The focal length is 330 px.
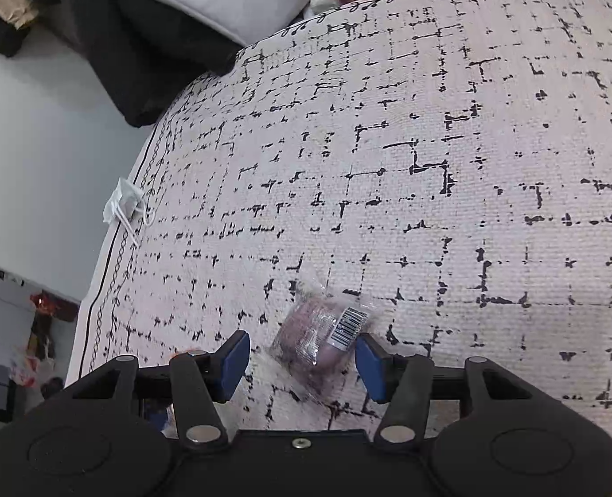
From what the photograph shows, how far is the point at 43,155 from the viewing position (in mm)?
967

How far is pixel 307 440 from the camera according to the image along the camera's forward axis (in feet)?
0.185

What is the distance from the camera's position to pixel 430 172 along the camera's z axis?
0.178 metres

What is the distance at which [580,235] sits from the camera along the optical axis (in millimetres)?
114

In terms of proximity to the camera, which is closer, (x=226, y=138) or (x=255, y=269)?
(x=255, y=269)

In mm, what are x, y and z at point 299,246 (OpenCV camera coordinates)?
(-4, -1, 212)

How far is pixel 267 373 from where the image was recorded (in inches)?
7.47

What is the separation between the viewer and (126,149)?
1.275 meters

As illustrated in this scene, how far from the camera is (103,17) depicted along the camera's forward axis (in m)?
0.306

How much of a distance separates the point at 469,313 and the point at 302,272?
10.2 centimetres

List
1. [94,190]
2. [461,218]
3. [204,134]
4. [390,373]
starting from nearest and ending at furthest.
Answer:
[390,373]
[461,218]
[204,134]
[94,190]

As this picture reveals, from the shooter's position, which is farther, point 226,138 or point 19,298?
point 19,298

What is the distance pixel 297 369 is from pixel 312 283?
2.03 inches

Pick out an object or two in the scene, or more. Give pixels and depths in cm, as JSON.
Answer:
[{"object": "purple snack packet", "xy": [321, 337], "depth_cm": 15.7}, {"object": "cloth", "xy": [425, 189], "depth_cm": 17.6}]

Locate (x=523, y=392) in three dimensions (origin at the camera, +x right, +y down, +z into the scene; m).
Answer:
(0.055, 0.036, 0.064)

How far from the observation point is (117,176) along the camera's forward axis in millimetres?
1255

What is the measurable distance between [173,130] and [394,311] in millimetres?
380

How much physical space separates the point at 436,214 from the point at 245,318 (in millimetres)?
137
